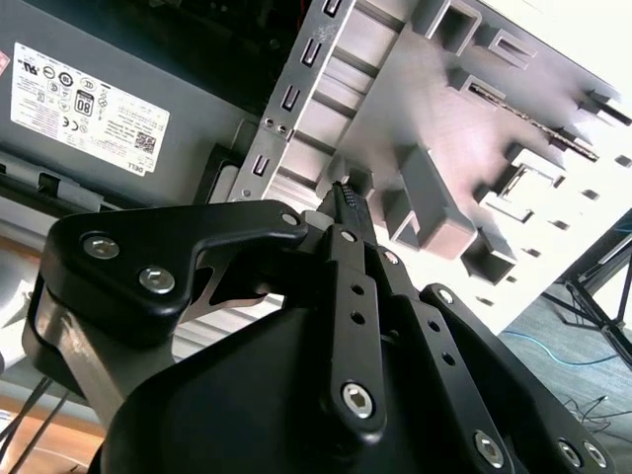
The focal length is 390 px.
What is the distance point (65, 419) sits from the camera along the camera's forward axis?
84.9 centimetres

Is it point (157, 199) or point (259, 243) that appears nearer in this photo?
point (259, 243)

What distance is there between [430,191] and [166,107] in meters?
0.190

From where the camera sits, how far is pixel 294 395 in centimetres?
6.9

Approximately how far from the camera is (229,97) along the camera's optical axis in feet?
0.665

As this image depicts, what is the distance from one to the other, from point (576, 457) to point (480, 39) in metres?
0.315

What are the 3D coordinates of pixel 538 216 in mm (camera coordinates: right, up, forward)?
(227, 17, 394)

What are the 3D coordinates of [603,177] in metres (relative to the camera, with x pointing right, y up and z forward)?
(0.281, 0.055, 0.376)

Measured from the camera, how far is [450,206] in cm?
25.8

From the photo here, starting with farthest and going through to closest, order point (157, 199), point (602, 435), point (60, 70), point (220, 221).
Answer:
point (602, 435)
point (157, 199)
point (60, 70)
point (220, 221)

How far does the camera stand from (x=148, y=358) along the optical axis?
0.073 meters

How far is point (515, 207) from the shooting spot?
38.0 cm

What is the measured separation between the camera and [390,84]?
335 mm

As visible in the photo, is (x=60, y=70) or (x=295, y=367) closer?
(x=295, y=367)

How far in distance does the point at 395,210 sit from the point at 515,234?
13.6cm

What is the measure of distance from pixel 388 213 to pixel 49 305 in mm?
343

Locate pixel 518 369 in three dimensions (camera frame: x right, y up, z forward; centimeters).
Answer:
(5.2, -3.4, 9.8)

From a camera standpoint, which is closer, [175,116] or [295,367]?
[295,367]

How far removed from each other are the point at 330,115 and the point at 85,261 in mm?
312

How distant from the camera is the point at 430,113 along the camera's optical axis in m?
0.345

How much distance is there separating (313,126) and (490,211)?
0.196 meters

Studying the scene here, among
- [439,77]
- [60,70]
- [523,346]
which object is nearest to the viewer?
[60,70]

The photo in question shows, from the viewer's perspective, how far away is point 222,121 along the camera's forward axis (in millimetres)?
204
